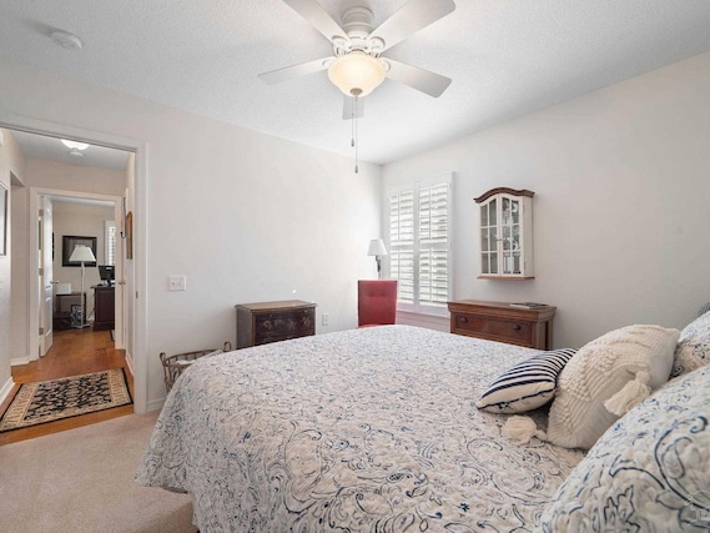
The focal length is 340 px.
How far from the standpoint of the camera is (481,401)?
1.10m

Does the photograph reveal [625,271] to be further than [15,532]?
Yes

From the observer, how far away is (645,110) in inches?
96.4

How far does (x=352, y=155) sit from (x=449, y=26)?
2348 millimetres

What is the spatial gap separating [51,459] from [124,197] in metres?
3.43

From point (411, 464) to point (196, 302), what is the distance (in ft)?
9.22

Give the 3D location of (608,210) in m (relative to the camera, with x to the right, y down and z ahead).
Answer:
(1.98, -0.44, 2.65)

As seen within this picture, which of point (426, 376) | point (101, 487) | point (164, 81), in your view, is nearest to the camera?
point (426, 376)

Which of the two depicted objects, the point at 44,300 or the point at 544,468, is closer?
the point at 544,468

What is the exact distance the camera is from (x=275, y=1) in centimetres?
176

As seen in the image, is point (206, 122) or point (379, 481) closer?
point (379, 481)

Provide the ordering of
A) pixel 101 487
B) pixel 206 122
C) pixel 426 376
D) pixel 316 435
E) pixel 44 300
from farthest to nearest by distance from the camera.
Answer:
pixel 44 300 > pixel 206 122 > pixel 101 487 > pixel 426 376 > pixel 316 435

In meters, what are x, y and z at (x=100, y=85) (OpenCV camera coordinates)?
(-1.95, -1.38, 2.60)

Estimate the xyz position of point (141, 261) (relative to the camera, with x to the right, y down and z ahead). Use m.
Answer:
(-1.76, -0.04, 2.80)

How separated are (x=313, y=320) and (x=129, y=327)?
231 centimetres

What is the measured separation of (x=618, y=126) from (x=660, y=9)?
905mm

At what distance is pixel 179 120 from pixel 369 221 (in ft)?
7.90

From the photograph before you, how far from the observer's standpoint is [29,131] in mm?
2406

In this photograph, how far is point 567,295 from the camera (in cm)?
288

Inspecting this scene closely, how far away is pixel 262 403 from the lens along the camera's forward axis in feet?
3.71

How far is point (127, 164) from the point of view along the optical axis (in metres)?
4.25

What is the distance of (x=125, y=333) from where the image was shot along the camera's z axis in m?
4.42

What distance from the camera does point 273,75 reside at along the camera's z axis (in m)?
1.98
